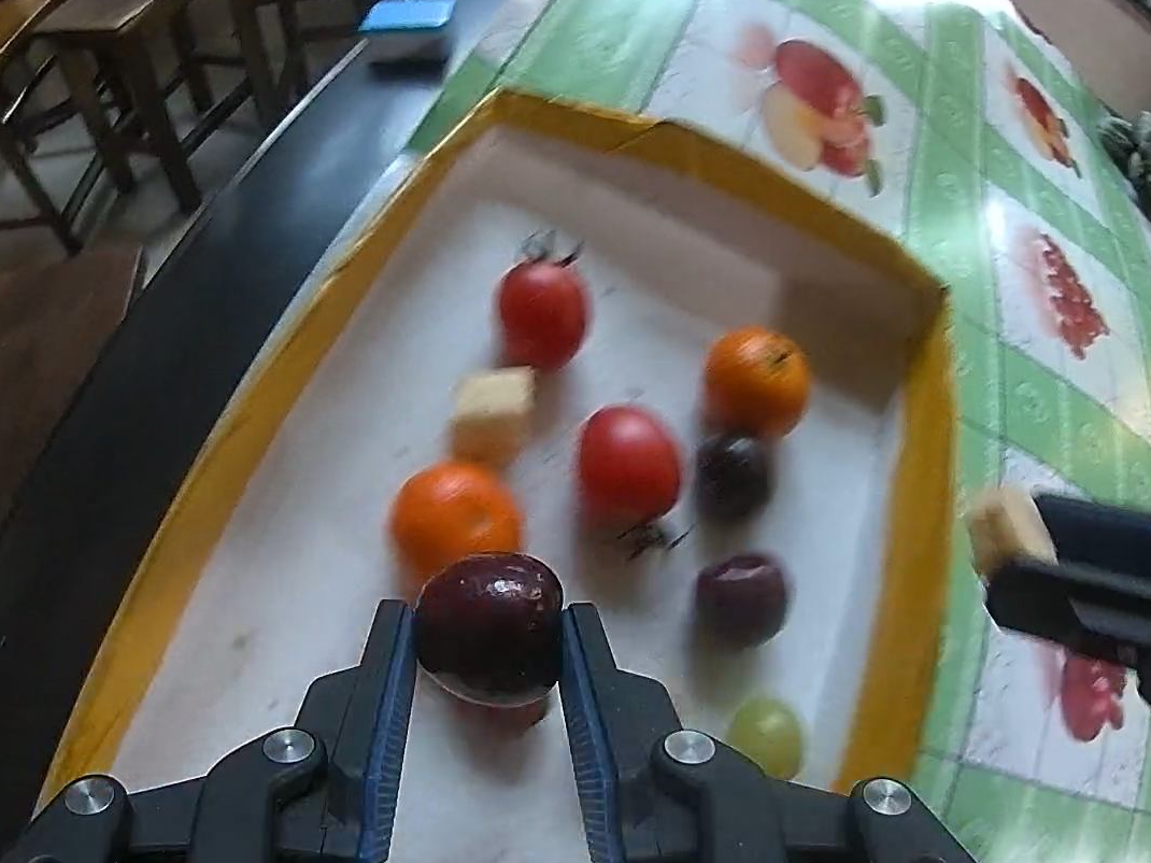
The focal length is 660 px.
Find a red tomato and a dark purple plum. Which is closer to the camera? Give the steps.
Red tomato: pixel (628, 465), depth ≈ 17.3 cm
Dark purple plum: pixel (488, 639), depth ≈ 11.3 cm
Depths: 11.3 < 17.3
Closer to the camera: dark purple plum
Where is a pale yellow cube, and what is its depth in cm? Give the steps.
Position in the image: (494, 409)
Endpoints: (455, 405), (530, 425)
Apparent span = √((530 − 455)² + (425 − 405)²) = 78 px
True span ≈ 2.1 cm
Depth = focal length × true span ÷ apparent span = 660 × 2.1 ÷ 78 = 17.8 cm
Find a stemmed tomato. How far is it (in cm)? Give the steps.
Position in the image: (543, 313)
Endpoints: (497, 305), (590, 305)
Apparent span = 590 − 497 = 93 px
True span ≈ 2.8 cm
Depth = focal length × true span ÷ apparent span = 660 × 2.8 ÷ 93 = 19.9 cm
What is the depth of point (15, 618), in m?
0.175
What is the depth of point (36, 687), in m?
0.167
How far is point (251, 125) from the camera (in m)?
1.289
